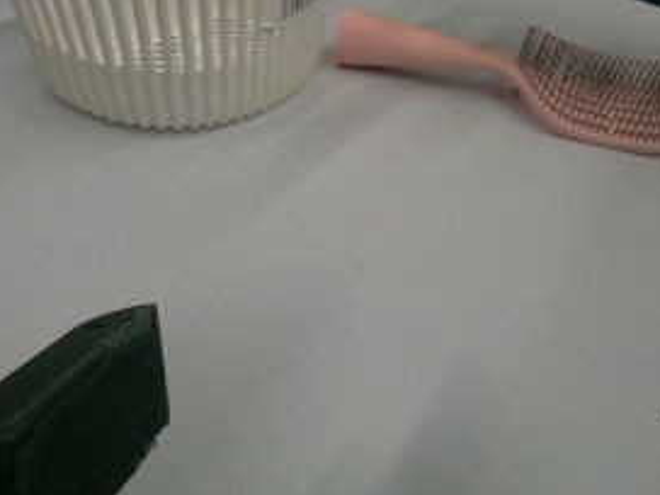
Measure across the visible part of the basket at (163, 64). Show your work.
Physical span: about 12.8 cm
Edge pixels: (37, 63), (316, 63)
Span in pixels = 316 - 37 = 279 px
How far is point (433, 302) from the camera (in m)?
0.205
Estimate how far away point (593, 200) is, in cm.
26.7
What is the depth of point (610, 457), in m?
0.173
